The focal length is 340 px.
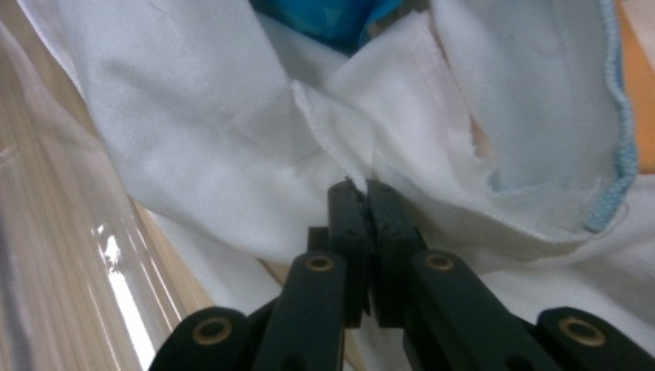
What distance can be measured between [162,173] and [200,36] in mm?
45

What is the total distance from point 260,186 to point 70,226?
10.7 cm

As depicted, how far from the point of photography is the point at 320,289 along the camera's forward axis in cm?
6.3

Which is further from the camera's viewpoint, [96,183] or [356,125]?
[96,183]

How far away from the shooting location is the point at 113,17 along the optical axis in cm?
10.1

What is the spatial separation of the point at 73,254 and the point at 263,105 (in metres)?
0.116

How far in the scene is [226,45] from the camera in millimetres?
103

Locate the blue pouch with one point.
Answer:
(329, 17)

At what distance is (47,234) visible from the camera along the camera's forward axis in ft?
0.515

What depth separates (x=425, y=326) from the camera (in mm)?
68

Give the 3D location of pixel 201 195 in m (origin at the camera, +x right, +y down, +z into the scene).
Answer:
(-0.042, 0.003, 0.113)

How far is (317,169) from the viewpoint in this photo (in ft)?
0.400

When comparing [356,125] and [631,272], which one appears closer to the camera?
[631,272]

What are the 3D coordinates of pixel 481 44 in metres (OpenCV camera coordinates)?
(0.052, -0.048, 0.114)

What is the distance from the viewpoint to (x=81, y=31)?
0.101m

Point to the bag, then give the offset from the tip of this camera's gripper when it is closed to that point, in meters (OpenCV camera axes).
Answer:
(340, 147), offset (-0.004, -0.020, 0.005)

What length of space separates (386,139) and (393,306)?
0.219ft

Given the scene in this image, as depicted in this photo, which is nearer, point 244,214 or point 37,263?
point 244,214

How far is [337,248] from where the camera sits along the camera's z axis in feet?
0.252
